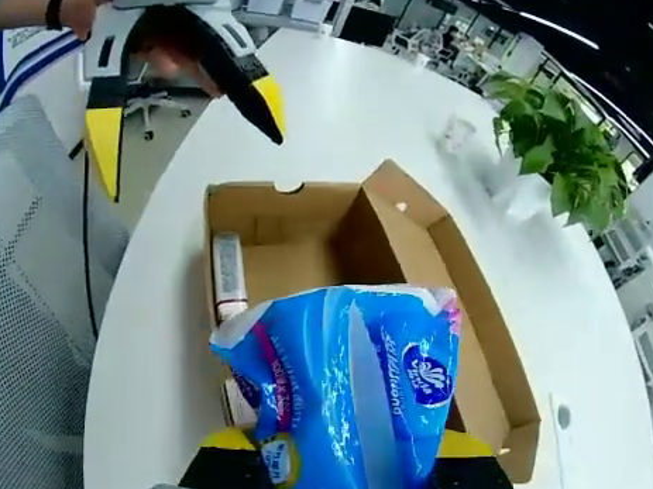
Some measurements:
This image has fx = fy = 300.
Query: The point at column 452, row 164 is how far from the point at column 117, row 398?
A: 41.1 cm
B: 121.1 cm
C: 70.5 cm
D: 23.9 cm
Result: C
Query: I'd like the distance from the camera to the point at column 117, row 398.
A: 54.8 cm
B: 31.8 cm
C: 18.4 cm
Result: C
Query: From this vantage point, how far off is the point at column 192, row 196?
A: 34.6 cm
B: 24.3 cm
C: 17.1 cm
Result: A
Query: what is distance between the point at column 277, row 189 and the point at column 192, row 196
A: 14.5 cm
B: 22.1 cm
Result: A
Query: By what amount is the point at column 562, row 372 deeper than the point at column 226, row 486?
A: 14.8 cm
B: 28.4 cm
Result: B
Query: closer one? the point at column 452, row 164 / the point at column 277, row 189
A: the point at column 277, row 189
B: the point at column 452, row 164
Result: A
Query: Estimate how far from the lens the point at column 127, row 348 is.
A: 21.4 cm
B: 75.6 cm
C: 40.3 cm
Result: A
